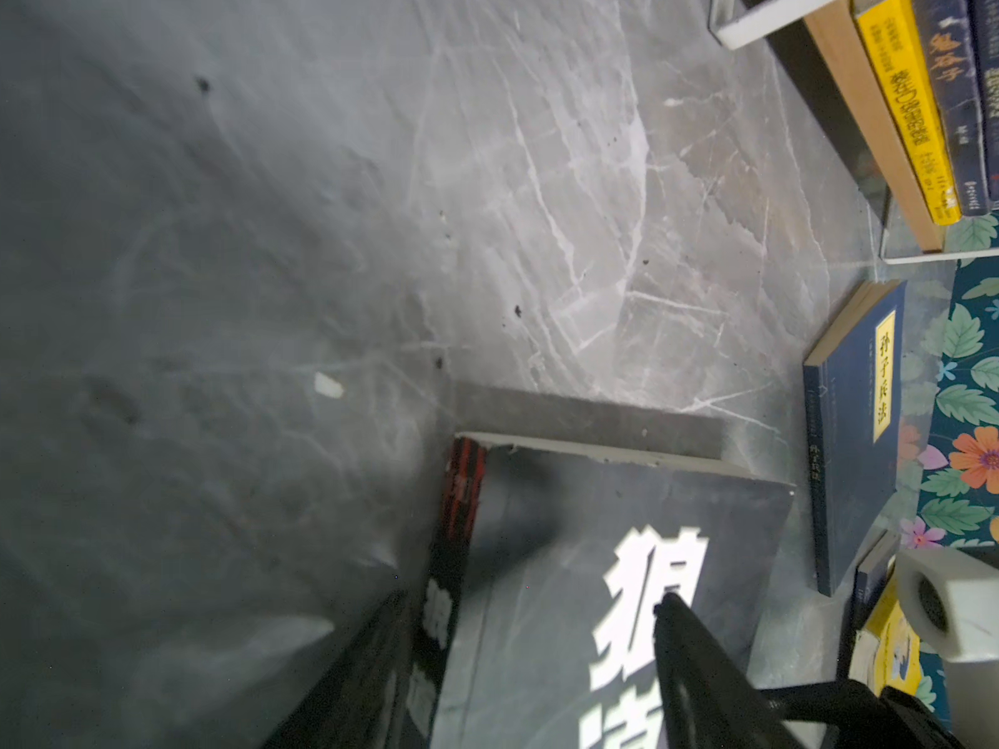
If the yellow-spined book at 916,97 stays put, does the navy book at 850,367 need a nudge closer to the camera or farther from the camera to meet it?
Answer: closer
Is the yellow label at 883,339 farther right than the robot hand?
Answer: Yes.
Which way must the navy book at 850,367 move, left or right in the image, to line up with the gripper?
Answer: left
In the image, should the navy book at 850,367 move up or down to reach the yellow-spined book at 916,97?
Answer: up
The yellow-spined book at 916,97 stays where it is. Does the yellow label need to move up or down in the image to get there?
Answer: up
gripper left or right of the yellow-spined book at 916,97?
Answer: left
